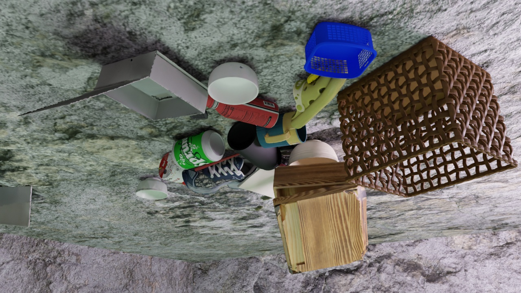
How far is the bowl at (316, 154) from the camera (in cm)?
110.3
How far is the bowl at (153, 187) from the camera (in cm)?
138.3
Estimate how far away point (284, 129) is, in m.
0.888
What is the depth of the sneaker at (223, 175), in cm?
115.4
